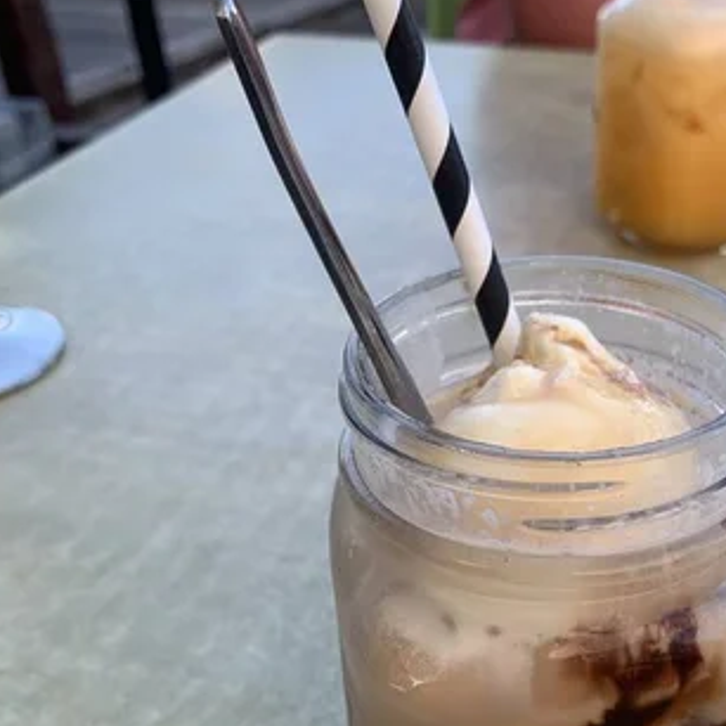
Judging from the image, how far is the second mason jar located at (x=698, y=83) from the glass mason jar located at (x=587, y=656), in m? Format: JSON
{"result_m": 0.372}
